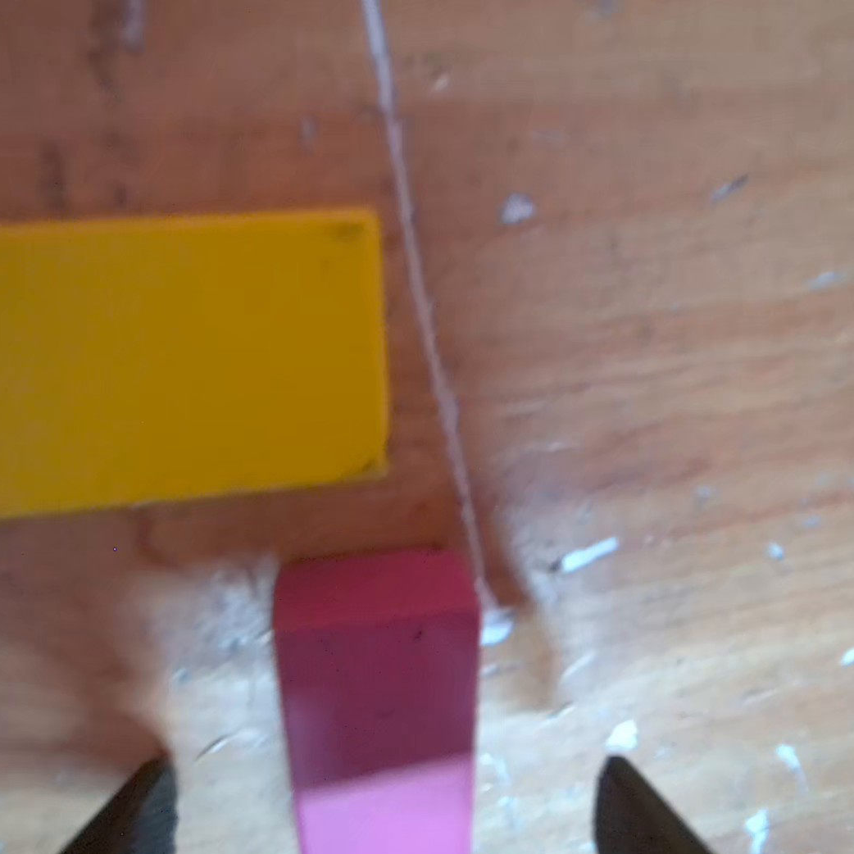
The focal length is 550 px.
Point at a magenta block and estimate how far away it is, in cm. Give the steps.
Pixel: (376, 733)
Edge pixels: (285, 745), (475, 726)
Apparent span = sqrt((475 - 285)^2 + (745 - 726)^2) = 191 px
Physical span: about 2.7 cm
Distance from the camera = focal length * physical span / apparent span = 550 * 2.7 / 191 = 7.8 cm
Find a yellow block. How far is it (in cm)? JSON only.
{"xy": [100, 365], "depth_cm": 5.8}
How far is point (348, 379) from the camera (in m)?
0.061
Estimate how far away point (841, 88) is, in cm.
7.1
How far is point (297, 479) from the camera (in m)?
0.064
